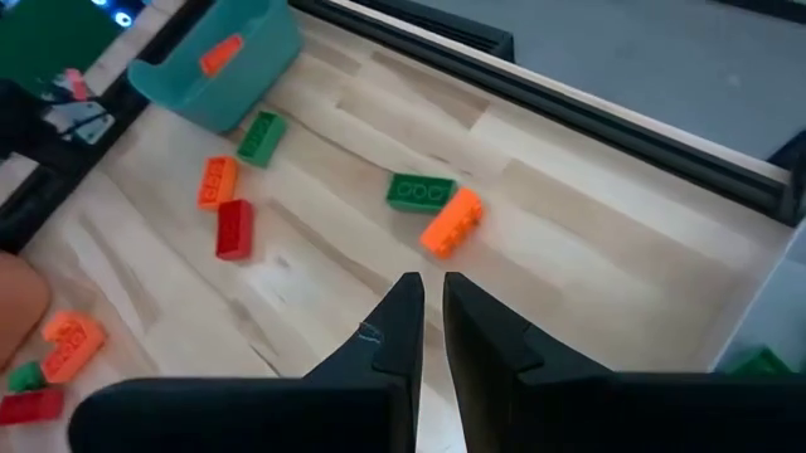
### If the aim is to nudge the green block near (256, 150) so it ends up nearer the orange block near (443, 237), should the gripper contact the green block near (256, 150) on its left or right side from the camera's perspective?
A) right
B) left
B

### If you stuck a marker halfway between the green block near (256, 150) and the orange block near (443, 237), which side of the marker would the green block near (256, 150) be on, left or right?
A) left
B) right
A

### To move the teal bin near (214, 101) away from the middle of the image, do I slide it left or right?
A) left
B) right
A

